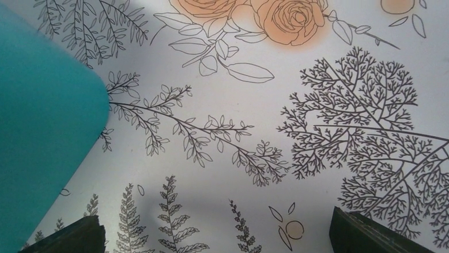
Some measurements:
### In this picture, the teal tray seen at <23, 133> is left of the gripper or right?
Left.

